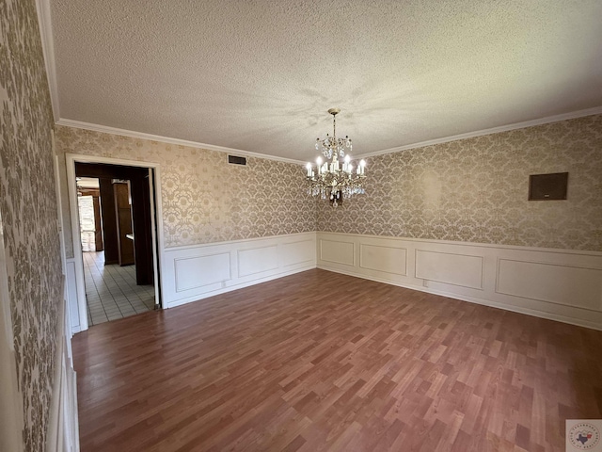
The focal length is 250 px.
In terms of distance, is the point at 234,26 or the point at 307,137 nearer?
the point at 234,26

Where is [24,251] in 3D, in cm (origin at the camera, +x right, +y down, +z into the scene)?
(-57, 5, 52)

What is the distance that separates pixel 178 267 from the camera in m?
3.82

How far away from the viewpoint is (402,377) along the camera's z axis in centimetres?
220

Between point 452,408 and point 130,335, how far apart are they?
3.32 m

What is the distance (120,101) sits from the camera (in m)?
2.41

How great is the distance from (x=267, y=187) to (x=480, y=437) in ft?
14.2

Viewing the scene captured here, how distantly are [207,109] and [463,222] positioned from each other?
12.6ft

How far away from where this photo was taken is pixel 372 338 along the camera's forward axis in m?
2.81

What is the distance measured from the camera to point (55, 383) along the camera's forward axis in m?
0.79

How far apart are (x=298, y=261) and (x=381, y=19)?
470 cm

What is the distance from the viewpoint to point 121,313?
3625mm

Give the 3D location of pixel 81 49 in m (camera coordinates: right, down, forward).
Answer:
(-1.45, -1.16, 1.66)

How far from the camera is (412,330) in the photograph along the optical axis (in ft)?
9.72

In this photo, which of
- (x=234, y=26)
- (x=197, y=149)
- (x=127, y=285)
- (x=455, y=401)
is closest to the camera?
(x=234, y=26)

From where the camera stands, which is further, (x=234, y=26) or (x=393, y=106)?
(x=393, y=106)

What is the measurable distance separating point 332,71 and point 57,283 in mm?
2308

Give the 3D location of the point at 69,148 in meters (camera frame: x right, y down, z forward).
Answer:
(-2.72, -0.91, 2.95)

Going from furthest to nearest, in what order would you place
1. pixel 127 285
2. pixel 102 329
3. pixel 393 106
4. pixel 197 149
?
pixel 127 285 > pixel 197 149 > pixel 102 329 > pixel 393 106

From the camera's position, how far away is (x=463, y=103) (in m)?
2.59

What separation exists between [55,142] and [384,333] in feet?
13.9

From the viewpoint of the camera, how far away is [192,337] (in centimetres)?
290
